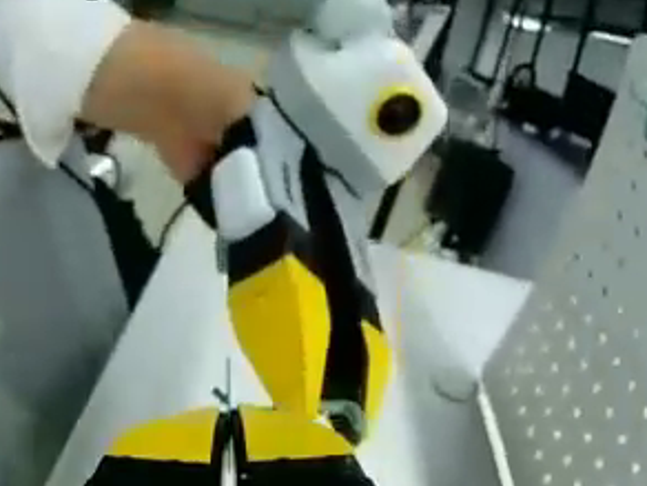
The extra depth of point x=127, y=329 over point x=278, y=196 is 0.2 meters.
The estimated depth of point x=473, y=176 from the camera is 2.6 meters.
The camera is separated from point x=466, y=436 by 0.4 meters.
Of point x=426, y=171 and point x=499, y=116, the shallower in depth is point x=499, y=116.
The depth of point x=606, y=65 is 3.7 meters.
